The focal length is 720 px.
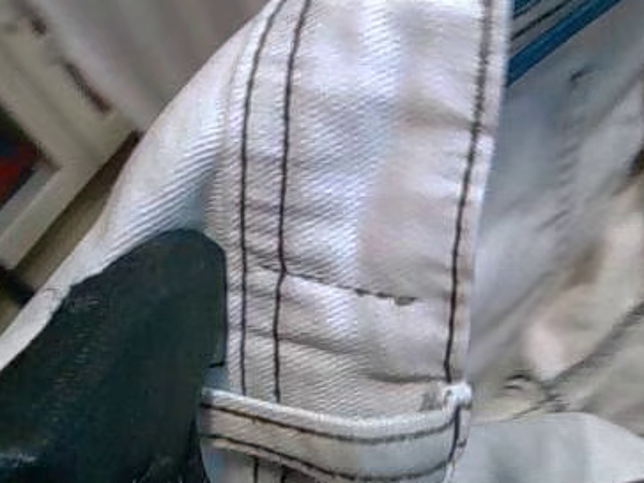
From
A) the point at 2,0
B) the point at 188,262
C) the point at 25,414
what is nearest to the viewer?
the point at 25,414

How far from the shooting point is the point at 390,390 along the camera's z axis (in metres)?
0.101

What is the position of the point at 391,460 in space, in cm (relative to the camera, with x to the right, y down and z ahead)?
(0.9, 2.7, 9.0)

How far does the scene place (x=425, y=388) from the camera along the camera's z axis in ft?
0.322

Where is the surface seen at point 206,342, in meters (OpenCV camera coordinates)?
(-0.014, 0.013, 0.093)

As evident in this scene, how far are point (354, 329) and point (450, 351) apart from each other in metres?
0.014

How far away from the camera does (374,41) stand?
98mm

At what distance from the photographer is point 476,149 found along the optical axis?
0.093 metres

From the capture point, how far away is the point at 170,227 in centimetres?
11.1

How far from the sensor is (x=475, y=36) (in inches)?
3.66

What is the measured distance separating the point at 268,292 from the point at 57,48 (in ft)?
2.333

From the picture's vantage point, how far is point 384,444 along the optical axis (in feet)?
0.294

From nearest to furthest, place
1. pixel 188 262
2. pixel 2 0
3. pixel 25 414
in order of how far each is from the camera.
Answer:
1. pixel 25 414
2. pixel 188 262
3. pixel 2 0

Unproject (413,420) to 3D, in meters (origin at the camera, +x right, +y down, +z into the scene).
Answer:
(0.011, 0.022, 0.090)

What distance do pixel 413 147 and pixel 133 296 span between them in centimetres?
4.1

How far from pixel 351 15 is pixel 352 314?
0.042 m

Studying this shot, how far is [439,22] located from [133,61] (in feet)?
2.394

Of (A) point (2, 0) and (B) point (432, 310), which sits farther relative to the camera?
(A) point (2, 0)

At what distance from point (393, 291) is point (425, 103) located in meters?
0.026

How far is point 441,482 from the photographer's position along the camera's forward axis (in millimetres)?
92

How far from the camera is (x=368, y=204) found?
100 mm

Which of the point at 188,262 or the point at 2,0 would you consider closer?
the point at 188,262
